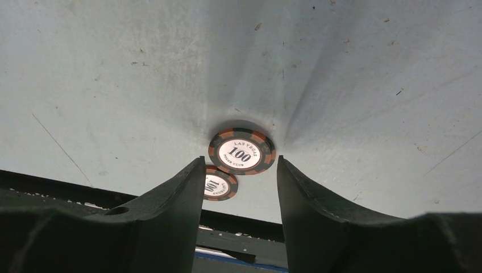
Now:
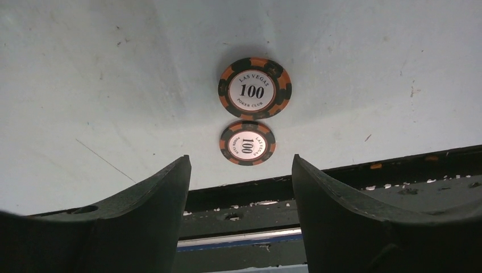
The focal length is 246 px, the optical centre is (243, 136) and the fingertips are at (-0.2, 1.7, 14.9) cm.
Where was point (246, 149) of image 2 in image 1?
[209, 187]
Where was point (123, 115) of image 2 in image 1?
[102, 117]
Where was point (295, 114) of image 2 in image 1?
[264, 178]
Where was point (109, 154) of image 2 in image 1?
[66, 141]
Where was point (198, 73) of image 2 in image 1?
[199, 119]
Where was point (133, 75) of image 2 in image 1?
[133, 93]
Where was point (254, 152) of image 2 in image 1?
[214, 192]
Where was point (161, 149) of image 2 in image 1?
[126, 157]
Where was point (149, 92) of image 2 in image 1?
[142, 112]
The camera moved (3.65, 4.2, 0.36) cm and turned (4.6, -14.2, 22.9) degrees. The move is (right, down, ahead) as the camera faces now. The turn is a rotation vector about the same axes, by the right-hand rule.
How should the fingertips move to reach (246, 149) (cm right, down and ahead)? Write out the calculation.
Match in image 1: (209, 187)
Lens distortion: small
With the camera's turn undone = (209, 187) rotated by (-4.6, 14.2, -22.9) degrees = (296, 205)
Shift in y = 205 - 149 = 56 px
Pixels from centre = 205 - 136 = 69 px
Depth = (focal length * move down - pixels from centre * move ahead) / shift = (246 * 4.2 - 69 * 0.36) / 56 = (1033.2 - 24.84) / 56 = 1008.36 / 56 = 18.0 cm
Right of the camera = (x - centre x) * depth / focal length = (246 - 243) * 18.0 / 246 = 0.2 cm
Down from the camera = (y - centre y) * depth / focal length = (149 - 136) * 18.0 / 246 = 1.0 cm
From the fingertips = (right, down, depth) - fingertips = (0.2, 1.0, 18.0) - (-0.2, 1.7, 14.9) = (0.4, -0.7, 3.1) cm
Would closing now pinch that exact spot? no
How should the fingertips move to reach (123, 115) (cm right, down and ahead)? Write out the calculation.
Match in image 1: (102, 117)
Lens distortion: small
With the camera's turn undone = (102, 117) rotated by (-4.6, 14.2, -22.9) degrees = (179, 177)
Shift in y = 177 - 115 = 62 px
Pixels from centre = 177 - 136 = 41 px
Depth = (focal length * move down - pixels from centre * move ahead) / shift = (246 * 4.2 - 41 * 0.36) / 62 = (1033.2 - 14.76) / 62 = 1018.44 / 62 = 16.4 cm
Right of the camera = (x - centre x) * depth / focal length = (123 - 243) * 16.4 / 246 = -8.0 cm
Down from the camera = (y - centre y) * depth / focal length = (115 - 136) * 16.4 / 246 = -1.4 cm
From the fingertips = (right, down, depth) - fingertips = (-8.0, -1.4, 16.4) - (-0.2, 1.7, 14.9) = (-7.8, -3.1, 1.5) cm
Would closing now pinch that exact spot? no
